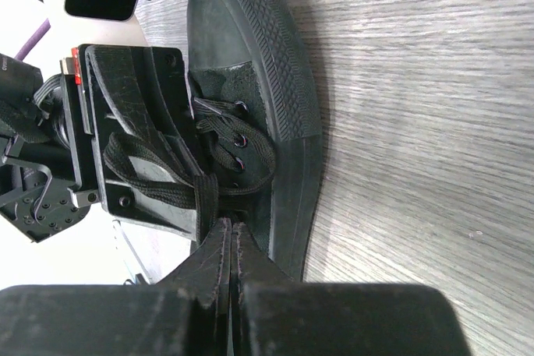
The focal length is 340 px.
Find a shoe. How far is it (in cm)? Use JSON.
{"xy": [254, 96], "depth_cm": 16.1}
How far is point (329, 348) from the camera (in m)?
0.031
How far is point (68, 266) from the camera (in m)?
0.788
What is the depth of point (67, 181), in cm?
27.2
